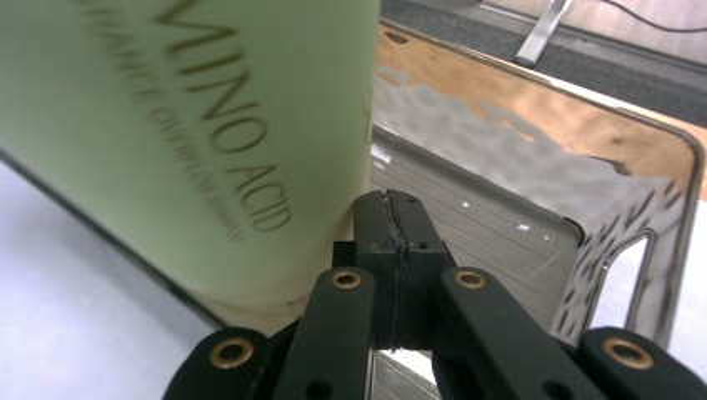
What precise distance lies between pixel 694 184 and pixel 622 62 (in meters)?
1.43

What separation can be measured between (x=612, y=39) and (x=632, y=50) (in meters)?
0.08

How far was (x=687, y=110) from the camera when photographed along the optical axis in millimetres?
1110

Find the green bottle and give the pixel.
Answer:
[192, 125]

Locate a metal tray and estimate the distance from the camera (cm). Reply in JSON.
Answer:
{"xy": [516, 225], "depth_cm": 20.1}

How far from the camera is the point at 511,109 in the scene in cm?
17.4

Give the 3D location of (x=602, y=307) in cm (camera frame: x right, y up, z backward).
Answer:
(12.4, -5.4, -17.9)

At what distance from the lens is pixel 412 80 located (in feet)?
0.64

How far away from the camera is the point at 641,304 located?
114 mm

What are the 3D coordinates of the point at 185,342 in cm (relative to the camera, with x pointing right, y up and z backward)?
(-8.0, -6.8, -17.2)

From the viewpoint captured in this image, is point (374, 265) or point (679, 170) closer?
point (374, 265)

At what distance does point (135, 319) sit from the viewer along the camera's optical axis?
17.8 cm

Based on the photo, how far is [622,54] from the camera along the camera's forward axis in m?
1.24

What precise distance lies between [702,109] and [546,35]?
0.52m

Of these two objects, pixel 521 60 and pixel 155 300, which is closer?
pixel 155 300

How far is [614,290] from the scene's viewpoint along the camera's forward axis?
0.18 m

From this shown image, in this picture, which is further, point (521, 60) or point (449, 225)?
point (521, 60)

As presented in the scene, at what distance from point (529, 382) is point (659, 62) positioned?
1.62 m

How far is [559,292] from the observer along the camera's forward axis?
18.2 centimetres
